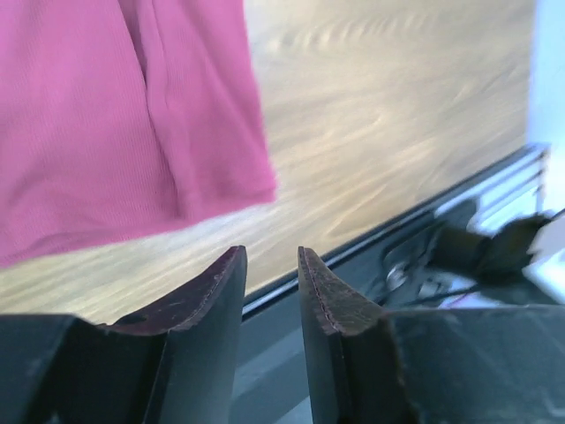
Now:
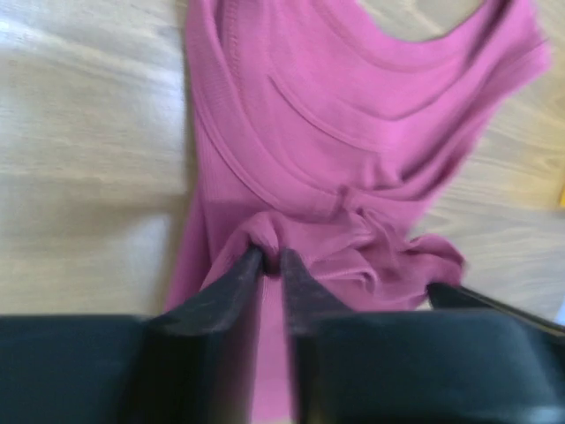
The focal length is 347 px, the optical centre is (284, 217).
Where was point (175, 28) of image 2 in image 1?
out of view
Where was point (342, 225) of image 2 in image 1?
out of view
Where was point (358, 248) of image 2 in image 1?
out of view
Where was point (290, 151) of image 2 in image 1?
out of view
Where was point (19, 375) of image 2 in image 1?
on the gripper
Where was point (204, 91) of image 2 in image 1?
out of view
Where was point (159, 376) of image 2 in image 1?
on the gripper
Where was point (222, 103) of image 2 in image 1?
out of view
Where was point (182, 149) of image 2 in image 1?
out of view
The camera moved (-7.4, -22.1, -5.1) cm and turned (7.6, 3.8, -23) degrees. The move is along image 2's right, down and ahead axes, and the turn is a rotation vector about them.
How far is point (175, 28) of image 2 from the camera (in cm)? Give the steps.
In image 1: out of view, so can't triangulate
Estimated depth ~ 14.8 cm
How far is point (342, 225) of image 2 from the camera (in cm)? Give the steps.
In image 1: out of view, so can't triangulate
Estimated depth ~ 21.7 cm
